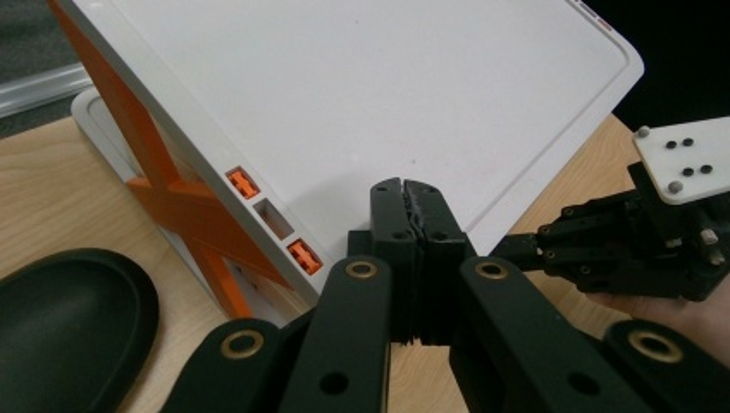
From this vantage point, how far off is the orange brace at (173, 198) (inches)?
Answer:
6.3 in
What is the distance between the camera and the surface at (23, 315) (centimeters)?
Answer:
18.9 cm
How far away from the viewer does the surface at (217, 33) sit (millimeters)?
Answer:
128 mm
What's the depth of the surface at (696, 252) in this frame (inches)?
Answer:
8.1 in
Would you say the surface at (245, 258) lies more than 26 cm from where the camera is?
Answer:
no
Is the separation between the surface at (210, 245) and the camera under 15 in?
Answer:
yes
